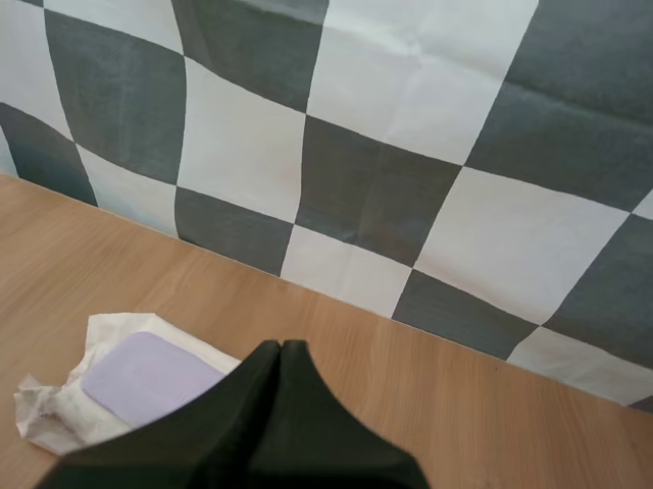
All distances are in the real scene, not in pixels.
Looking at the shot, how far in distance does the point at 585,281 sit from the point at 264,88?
377 millimetres

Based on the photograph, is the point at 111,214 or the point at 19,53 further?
the point at 111,214

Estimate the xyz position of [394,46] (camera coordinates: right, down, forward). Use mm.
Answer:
(54, -168, 325)

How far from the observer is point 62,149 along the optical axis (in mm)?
534

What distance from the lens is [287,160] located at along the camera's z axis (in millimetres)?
433

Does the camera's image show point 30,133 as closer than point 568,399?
No

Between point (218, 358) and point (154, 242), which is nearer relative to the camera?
point (218, 358)

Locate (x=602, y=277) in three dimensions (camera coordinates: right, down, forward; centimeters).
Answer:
(27.4, 2.9, 39.3)

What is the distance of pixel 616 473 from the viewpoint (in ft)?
1.391

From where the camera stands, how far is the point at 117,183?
0.526 m

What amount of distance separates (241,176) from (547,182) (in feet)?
1.068

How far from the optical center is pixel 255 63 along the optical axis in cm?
37.2

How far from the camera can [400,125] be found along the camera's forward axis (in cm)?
35.8

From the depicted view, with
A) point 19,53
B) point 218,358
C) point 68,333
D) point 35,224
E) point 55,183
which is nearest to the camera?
point 218,358

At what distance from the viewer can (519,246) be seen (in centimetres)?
40.3

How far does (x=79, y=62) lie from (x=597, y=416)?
2.406ft

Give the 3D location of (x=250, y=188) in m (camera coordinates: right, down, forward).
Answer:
(-0.095, -0.073, 0.480)

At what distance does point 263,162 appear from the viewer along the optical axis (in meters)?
0.448

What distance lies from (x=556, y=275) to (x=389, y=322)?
20.2 centimetres

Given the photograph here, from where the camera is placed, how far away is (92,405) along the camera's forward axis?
0.292 metres

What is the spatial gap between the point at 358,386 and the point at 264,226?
8.81 inches

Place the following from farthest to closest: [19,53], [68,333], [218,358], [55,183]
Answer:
[55,183]
[19,53]
[68,333]
[218,358]

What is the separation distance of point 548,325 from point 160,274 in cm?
46.4
